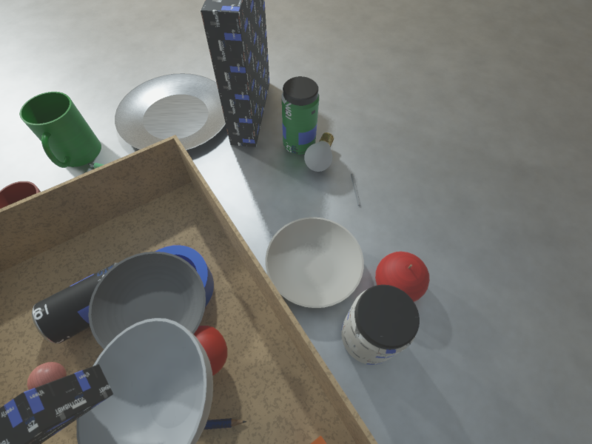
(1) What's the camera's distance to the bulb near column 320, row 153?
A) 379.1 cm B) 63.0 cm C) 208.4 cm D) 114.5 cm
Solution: B
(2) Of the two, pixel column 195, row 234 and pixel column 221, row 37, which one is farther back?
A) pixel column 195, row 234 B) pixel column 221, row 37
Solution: A
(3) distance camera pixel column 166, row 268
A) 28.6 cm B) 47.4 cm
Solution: B
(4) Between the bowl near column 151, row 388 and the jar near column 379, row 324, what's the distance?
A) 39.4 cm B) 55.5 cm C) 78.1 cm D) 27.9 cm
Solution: D
